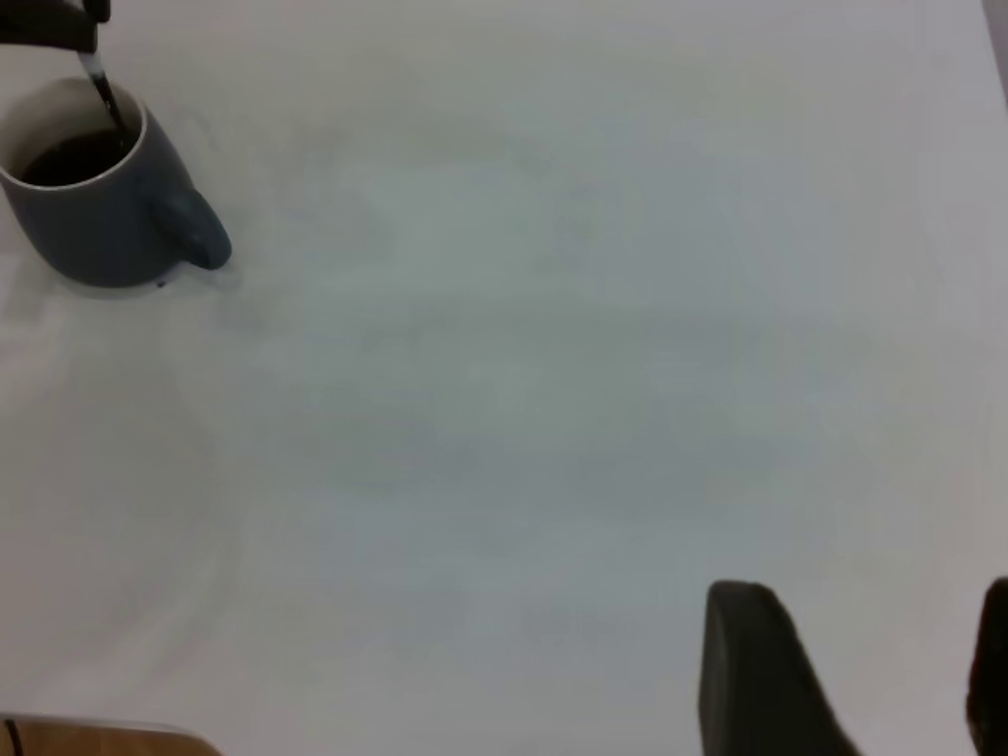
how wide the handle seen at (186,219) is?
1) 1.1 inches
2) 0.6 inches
1
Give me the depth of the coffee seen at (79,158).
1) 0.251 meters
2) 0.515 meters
2
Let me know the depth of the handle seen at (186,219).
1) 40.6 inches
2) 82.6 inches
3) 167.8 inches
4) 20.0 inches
4
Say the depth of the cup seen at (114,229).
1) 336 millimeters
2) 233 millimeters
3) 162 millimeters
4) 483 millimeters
4
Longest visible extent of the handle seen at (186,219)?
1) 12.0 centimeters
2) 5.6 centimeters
2
